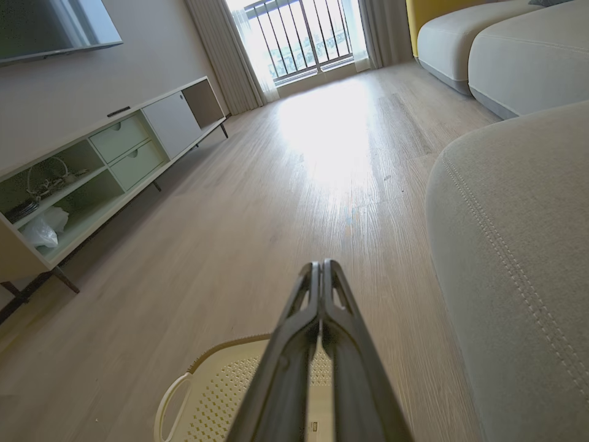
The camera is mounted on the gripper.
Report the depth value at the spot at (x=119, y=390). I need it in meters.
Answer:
Somewhere near 0.757 m.
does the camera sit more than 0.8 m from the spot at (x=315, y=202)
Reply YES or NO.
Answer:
YES.
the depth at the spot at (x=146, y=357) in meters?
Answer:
Depth: 0.816 m.
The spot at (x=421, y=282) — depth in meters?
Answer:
Approximately 0.680 m.
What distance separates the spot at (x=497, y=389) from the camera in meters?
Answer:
0.260 m.
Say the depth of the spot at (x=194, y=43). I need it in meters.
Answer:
Around 3.011 m.
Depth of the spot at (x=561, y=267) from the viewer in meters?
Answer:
0.214 m, roughly.
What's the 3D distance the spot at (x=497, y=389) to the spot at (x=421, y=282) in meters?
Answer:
roughly 0.433 m
